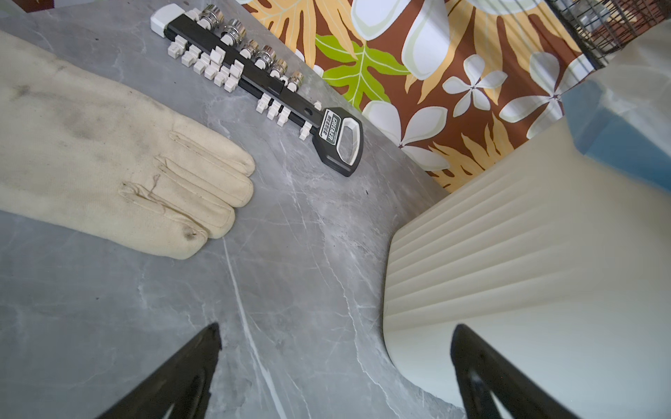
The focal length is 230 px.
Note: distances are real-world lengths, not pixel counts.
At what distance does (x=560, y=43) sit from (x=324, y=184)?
406mm

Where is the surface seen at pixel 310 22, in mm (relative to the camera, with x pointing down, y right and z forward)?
(-323, -44, 441)

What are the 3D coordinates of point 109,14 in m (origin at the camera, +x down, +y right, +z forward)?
(-0.211, -0.263, 0.274)

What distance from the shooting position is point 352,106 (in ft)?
1.559

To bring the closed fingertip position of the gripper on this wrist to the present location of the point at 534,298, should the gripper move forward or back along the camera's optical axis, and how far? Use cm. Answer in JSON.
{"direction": "forward", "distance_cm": 6.1}

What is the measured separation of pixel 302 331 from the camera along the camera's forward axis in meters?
0.233

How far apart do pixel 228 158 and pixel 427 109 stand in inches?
15.61

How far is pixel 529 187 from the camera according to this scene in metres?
0.191

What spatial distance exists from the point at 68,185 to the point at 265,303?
175 millimetres

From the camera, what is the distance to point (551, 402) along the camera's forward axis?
0.063 metres

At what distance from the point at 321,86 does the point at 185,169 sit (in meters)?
0.308

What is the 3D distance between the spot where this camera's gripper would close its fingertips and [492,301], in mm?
148

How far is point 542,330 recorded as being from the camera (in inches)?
5.88

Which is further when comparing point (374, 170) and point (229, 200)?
point (374, 170)

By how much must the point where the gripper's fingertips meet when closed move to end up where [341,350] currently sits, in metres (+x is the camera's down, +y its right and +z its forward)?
(0.090, 0.008, 0.152)

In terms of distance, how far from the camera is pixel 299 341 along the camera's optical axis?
22.8 cm

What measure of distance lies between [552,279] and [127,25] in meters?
0.477

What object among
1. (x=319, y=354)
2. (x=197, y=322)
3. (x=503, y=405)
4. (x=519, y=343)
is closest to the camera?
(x=503, y=405)

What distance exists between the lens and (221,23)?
1.157 feet

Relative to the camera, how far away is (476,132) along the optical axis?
0.472 m

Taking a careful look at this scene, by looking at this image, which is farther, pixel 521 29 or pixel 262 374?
pixel 521 29

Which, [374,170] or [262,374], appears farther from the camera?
[374,170]

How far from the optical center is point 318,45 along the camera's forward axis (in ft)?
1.518

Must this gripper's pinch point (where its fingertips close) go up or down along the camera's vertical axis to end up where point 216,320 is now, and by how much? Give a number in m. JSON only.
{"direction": "down", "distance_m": 0.039}

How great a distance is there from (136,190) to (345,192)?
0.243 metres

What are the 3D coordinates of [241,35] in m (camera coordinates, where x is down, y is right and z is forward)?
(-0.241, -0.140, 0.354)

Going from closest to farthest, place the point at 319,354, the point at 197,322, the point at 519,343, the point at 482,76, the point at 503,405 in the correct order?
the point at 503,405 < the point at 519,343 < the point at 197,322 < the point at 319,354 < the point at 482,76
